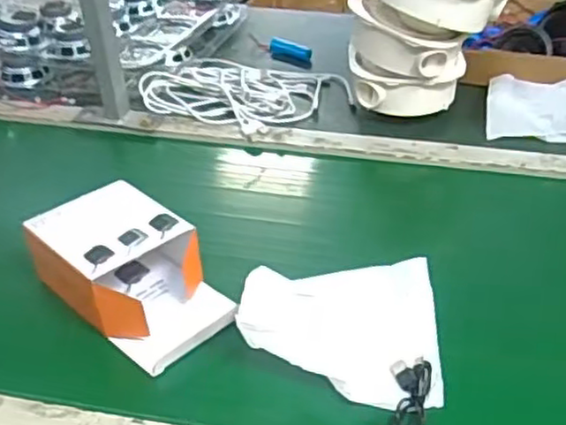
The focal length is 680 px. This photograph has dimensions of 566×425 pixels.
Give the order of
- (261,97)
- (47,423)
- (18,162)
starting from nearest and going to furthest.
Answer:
(47,423) → (261,97) → (18,162)

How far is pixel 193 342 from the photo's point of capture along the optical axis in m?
0.546

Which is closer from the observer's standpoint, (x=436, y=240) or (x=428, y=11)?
(x=428, y=11)

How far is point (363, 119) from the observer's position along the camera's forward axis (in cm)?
87.3

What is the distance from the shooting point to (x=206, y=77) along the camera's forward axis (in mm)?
936

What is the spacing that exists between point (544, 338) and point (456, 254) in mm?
206

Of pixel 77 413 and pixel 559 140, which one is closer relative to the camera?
pixel 77 413

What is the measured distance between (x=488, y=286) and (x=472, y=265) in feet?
0.157

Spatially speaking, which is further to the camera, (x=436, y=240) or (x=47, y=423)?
(x=436, y=240)

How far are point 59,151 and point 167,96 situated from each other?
11.39 inches

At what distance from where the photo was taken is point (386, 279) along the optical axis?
59.4 centimetres

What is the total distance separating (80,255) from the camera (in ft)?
1.826

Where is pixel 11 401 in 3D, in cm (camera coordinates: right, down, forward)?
(-19.8, 13.9, 51.3)

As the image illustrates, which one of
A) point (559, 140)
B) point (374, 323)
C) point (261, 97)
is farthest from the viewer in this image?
point (261, 97)

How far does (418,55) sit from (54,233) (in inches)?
17.03

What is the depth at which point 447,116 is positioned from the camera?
2.781 feet

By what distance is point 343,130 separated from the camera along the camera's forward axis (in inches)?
33.38

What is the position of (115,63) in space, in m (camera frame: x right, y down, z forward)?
(-0.194, -0.173, 0.822)

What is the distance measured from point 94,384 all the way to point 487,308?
63.6cm

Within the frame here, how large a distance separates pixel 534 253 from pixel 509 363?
217 mm

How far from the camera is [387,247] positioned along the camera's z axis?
92.5cm

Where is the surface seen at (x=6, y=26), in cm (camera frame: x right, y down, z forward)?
(-37.2, -25.0, 97.2)

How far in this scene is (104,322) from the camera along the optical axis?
547mm
